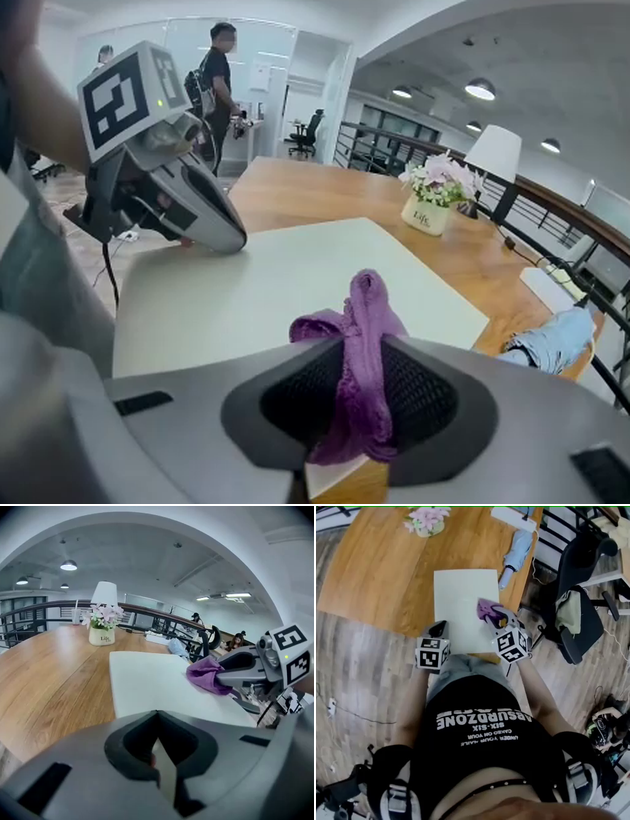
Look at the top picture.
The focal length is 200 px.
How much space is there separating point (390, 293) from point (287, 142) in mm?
5218

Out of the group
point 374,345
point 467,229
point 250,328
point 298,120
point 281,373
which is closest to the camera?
point 281,373

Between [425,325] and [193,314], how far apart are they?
199 millimetres

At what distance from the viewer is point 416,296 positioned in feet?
0.636

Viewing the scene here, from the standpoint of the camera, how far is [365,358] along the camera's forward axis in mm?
98

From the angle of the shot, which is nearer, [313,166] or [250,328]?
[250,328]

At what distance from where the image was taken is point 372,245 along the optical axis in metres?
0.264

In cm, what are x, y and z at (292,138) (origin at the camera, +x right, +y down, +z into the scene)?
(-61.7, -261.7, 442.4)

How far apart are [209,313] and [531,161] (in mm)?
6641

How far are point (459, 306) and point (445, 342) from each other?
0.191 feet

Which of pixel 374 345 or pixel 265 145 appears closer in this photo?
pixel 374 345

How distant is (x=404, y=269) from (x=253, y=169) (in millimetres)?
604

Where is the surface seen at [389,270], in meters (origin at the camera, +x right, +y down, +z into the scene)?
(0.087, 0.022, 0.225)

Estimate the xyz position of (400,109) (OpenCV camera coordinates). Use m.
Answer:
(2.235, -4.096, 4.574)

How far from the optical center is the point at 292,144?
15.151ft

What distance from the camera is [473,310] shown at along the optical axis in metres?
0.182

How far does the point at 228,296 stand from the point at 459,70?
17.989 ft

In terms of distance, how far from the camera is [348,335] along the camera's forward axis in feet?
0.346

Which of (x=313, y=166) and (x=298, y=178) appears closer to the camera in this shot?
(x=298, y=178)

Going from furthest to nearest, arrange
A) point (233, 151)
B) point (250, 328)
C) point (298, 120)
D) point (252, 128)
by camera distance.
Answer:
point (298, 120)
point (233, 151)
point (252, 128)
point (250, 328)

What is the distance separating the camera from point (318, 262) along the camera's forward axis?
224 mm

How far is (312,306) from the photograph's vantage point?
0.174m

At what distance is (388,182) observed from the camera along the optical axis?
2.626 feet
